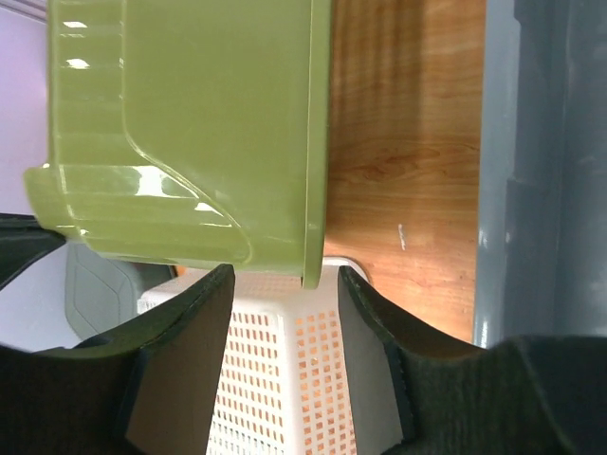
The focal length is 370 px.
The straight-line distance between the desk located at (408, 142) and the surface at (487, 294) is 23.2 cm.
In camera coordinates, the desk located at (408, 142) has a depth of 37.2 cm.
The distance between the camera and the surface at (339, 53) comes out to 42.3 cm.
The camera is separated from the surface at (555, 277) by 29.0 cm.
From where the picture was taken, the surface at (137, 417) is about 6.5 cm away.
